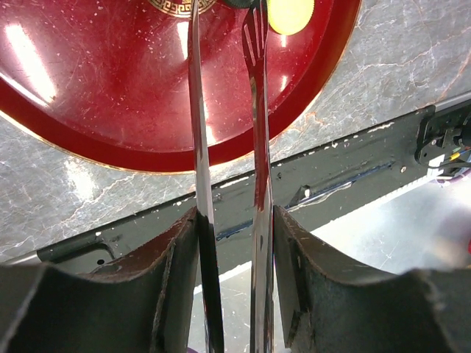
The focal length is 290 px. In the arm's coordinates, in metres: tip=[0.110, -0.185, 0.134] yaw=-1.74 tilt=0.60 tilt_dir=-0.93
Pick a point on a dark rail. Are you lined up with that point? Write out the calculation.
Dark rail: pixel (346, 173)
Spot straight below the gripper: (176, 145)
Error right in the image ≈ 0.212 m
Error up in the image ≈ -0.068 m
Image right, in the arm's axes = (cos(yaw), sin(yaw)) = (cos(-1.74), sin(-1.74)) = (-0.168, -0.986)
Image up, in the arm's axes = (-sin(yaw), cos(yaw)) = (0.986, -0.168)
Move = error right * image right + error up * image up = 0.212 * (-0.168, -0.986) + (-0.068) * (0.986, -0.168) = (-0.103, -0.198) m
New position = tip + move = (0.110, -0.185) + (-0.103, -0.198) = (0.007, -0.383) m
Length of the move = sqrt((-0.103)^2 + (-0.198)^2) = 0.223 m
Lined up (within 0.02 m)? 0.223 >= 0.02, so no
